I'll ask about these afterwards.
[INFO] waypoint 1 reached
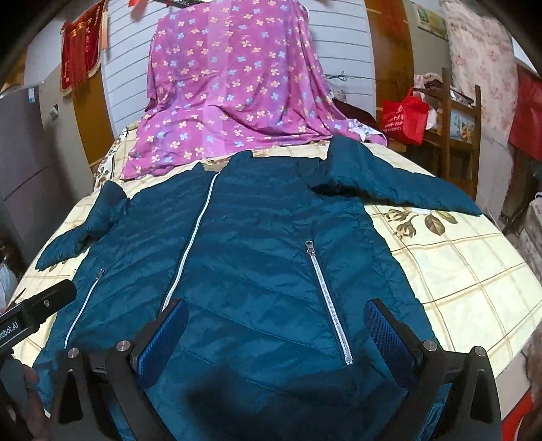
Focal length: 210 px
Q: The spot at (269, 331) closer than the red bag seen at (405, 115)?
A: yes
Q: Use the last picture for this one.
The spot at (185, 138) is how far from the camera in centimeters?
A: 80.3 cm
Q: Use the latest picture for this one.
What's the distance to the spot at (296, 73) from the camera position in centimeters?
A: 81.7 cm
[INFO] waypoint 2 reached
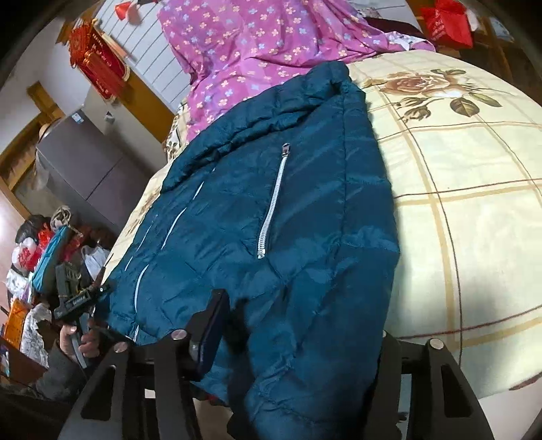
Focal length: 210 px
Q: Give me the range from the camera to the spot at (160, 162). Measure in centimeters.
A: 175.1 cm
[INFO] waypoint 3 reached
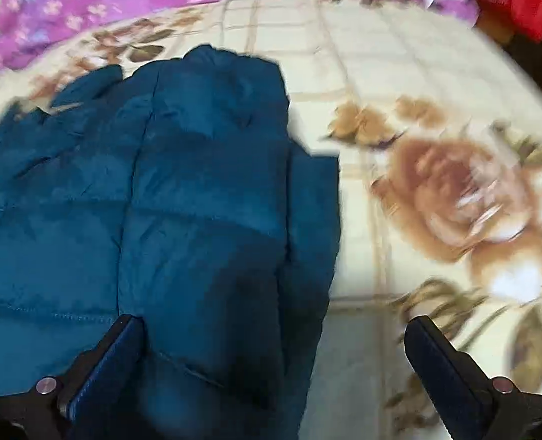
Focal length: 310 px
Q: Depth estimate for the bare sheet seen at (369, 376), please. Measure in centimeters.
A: 14.5 cm
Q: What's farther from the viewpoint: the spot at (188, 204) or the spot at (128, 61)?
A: the spot at (128, 61)
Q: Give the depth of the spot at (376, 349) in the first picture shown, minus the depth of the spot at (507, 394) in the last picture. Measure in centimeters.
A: 10.1 cm
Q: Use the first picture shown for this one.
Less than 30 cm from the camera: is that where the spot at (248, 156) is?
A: no
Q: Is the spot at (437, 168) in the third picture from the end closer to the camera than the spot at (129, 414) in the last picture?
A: no
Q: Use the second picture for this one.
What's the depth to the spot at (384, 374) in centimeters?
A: 5.3 cm
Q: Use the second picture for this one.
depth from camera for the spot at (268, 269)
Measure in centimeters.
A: 13.2 cm
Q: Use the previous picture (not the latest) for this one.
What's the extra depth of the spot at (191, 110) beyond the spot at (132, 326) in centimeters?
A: 65.9 cm
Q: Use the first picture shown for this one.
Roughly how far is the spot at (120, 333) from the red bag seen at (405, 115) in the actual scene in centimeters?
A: 139.0 cm
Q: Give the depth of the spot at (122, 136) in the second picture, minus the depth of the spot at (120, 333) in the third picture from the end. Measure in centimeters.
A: 132.8 cm
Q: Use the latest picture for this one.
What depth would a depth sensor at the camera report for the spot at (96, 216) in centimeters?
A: 13.6 cm
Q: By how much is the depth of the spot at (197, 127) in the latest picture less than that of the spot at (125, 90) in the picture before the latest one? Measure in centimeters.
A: 86.9 cm
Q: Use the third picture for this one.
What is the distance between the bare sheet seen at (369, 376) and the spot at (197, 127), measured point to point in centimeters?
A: 17.0 cm
